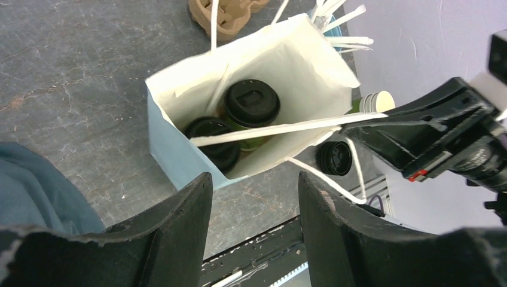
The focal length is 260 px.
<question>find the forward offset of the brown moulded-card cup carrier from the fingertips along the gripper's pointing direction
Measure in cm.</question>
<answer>Ignoring sideways offset, the brown moulded-card cup carrier is ahead of the fingertips along the gripper's pointing direction by 40.4 centimetres.</answer>
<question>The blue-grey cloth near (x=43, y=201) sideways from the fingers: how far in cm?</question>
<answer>Centering the tool tip on the blue-grey cloth calls for a sideways translation of 25.7 centimetres left.</answer>
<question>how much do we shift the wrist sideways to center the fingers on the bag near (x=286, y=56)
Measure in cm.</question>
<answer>The off-center distance of the bag from the gripper centerline is 4.3 centimetres right.</answer>
